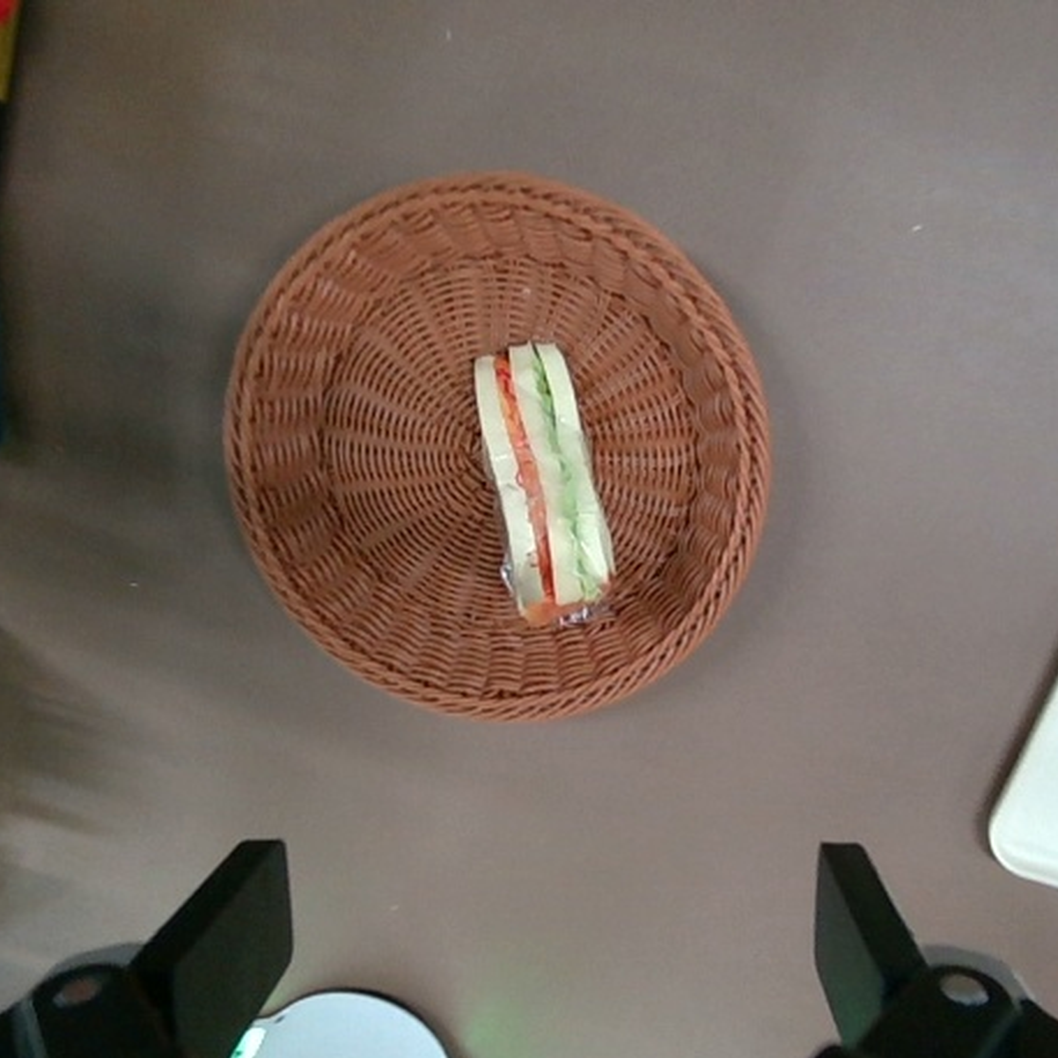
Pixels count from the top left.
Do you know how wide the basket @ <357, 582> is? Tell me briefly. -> The width across the basket @ <357, 582> works out to 292 millimeters.
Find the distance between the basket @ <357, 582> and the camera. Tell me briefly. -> The basket @ <357, 582> is at a depth of 533 millimeters.
